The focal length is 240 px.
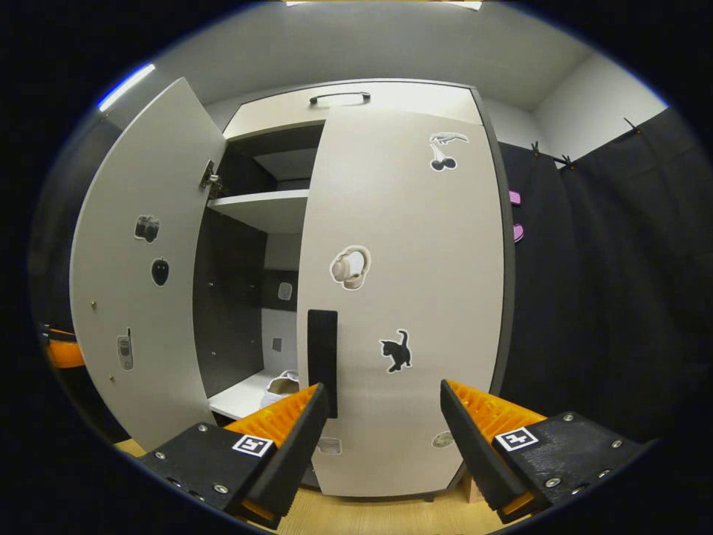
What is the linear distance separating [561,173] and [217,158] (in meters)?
1.26

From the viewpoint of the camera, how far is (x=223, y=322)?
0.46 meters

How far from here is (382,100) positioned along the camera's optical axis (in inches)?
13.67

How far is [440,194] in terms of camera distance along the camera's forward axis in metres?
0.27

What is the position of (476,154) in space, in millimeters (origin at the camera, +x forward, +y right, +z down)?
(271, 167, -187)

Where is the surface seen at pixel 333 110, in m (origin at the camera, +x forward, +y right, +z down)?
(0.310, -0.045, -0.295)

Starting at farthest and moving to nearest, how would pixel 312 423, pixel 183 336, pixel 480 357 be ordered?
pixel 183 336, pixel 480 357, pixel 312 423

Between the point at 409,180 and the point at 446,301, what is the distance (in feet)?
0.56

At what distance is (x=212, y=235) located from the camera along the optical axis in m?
0.43

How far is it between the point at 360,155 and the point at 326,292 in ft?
0.67

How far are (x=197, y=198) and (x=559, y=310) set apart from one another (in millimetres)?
1090

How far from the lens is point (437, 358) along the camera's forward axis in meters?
0.24

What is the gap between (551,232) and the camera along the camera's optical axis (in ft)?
2.09

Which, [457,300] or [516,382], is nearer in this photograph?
[457,300]

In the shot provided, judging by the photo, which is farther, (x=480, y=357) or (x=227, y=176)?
(x=227, y=176)

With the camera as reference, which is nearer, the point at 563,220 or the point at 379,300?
the point at 379,300

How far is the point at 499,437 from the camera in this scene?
0.06 meters

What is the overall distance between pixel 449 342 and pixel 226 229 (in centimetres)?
51.2

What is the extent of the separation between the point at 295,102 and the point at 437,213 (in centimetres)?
44.2

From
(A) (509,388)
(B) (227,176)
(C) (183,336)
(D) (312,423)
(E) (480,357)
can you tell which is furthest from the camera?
(A) (509,388)

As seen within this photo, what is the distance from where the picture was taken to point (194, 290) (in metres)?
0.38

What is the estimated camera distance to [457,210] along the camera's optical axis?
0.26 m

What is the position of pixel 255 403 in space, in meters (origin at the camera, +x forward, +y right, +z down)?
(0.387, -0.221, 0.320)
